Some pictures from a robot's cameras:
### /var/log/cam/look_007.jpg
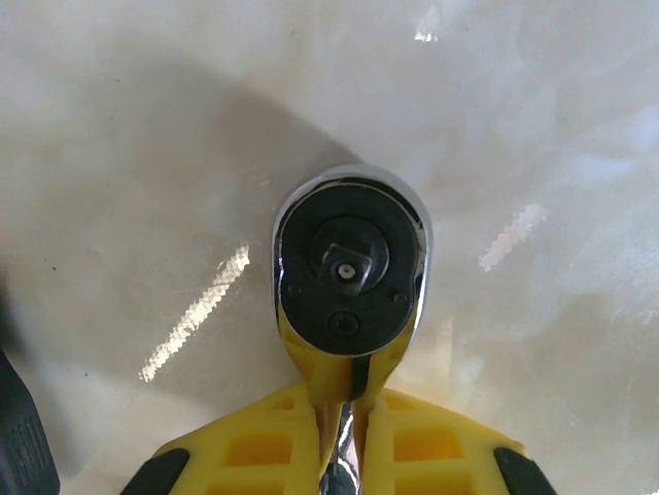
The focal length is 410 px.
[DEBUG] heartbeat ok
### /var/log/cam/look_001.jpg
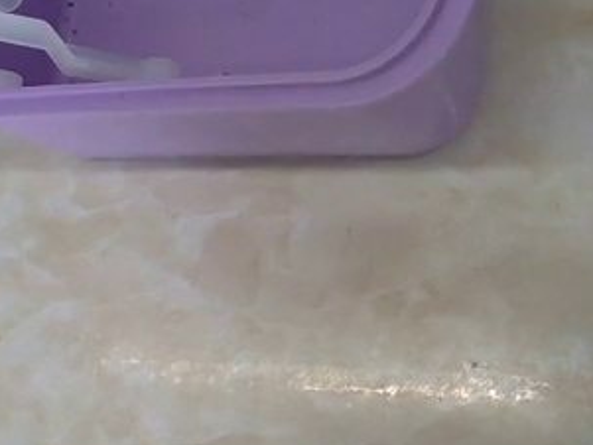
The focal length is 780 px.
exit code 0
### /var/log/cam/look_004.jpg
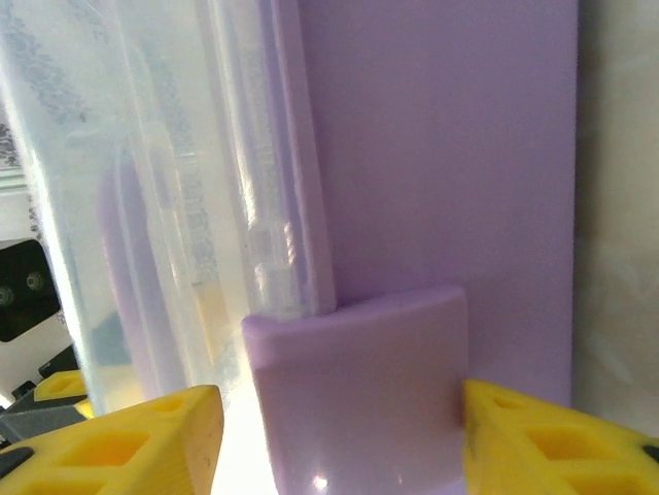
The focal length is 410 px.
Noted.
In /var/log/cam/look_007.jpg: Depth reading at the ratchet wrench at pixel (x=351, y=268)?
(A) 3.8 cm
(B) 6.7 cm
B
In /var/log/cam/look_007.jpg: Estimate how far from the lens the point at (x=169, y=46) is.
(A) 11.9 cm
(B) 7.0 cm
B
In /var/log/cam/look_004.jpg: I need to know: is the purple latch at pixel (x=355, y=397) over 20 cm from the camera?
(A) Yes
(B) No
B
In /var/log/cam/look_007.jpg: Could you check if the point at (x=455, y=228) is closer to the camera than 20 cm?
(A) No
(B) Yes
B
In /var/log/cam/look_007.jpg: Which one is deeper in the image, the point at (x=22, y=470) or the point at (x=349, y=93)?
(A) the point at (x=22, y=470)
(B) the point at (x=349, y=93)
A
